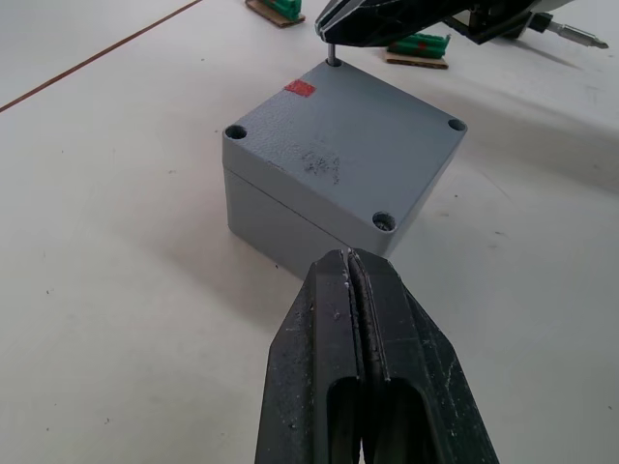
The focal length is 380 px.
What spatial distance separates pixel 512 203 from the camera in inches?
8.62

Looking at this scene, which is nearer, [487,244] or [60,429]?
[60,429]

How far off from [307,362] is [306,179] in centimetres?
7.8

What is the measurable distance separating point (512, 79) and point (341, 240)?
0.256 metres

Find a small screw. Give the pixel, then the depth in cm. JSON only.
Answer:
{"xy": [332, 60], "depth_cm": 17.5}

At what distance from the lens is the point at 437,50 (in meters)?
0.290

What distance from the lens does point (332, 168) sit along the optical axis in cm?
13.5

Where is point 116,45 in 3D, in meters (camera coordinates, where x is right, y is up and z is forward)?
(-0.131, 0.125, 0.255)

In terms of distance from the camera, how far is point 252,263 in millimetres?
173

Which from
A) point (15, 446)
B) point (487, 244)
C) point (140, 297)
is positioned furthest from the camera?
point (487, 244)

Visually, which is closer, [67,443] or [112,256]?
[67,443]

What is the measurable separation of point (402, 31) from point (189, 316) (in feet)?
0.505

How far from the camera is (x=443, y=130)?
0.157 meters

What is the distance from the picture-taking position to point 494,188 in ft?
0.735

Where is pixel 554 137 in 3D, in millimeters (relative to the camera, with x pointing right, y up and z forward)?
(171, 65, 265)

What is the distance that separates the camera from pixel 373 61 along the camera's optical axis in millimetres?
287

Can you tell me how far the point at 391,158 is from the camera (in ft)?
0.466

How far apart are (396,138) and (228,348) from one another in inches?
4.13
